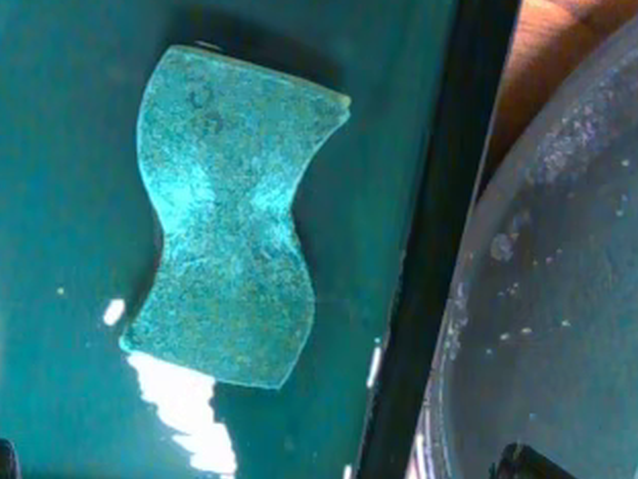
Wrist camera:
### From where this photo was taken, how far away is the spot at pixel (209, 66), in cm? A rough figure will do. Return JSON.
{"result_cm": 22}

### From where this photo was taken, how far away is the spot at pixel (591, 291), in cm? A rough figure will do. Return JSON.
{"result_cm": 29}

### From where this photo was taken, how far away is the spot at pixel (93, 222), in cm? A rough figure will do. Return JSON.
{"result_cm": 25}

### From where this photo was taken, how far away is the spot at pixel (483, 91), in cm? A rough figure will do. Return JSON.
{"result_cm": 23}

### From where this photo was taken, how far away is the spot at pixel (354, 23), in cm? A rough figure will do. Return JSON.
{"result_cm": 25}

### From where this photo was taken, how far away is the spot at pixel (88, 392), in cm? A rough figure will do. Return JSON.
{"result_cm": 27}

